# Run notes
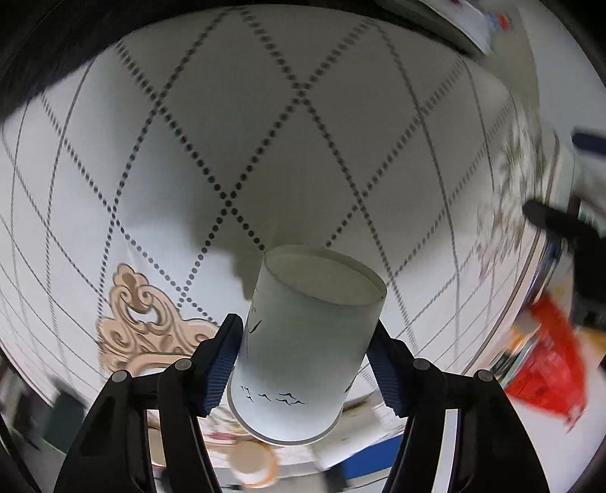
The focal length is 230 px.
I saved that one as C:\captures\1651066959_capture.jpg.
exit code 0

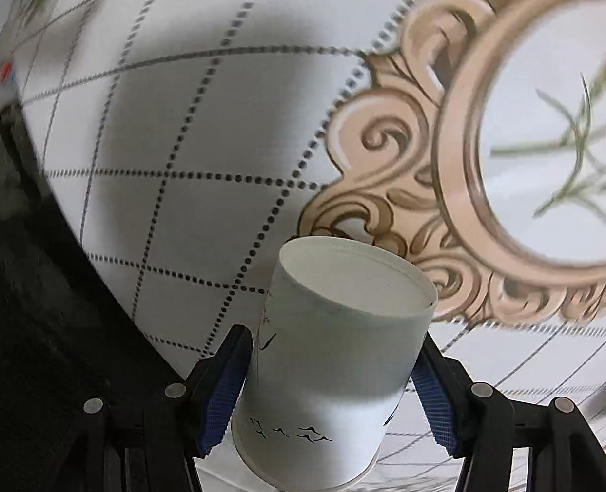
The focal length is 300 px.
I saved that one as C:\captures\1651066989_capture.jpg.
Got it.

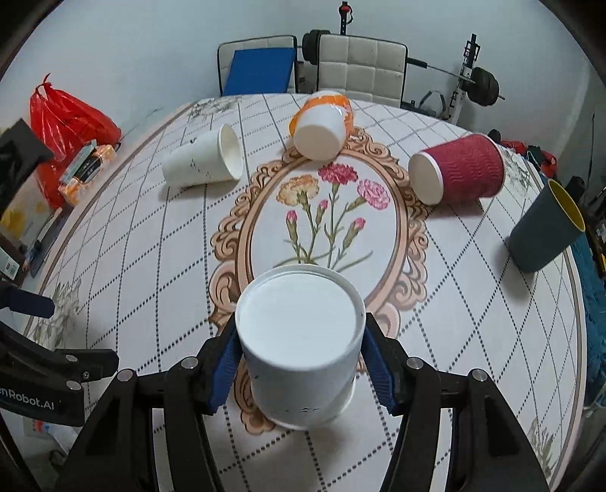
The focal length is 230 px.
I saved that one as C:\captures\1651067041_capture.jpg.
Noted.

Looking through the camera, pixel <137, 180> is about 22.5cm away.
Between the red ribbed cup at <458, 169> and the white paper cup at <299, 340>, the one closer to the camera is the white paper cup.
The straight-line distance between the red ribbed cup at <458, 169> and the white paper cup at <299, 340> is 17.5cm.
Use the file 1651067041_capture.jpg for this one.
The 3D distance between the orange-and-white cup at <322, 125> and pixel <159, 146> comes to 24.0cm.
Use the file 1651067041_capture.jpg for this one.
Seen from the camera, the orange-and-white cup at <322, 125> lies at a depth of 18.6cm.
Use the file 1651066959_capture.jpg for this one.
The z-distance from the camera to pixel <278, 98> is 7.5cm.
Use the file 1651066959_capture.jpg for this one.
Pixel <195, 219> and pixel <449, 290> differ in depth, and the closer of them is pixel <195, 219>.
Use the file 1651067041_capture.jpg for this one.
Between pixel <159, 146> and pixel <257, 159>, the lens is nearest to pixel <257, 159>.
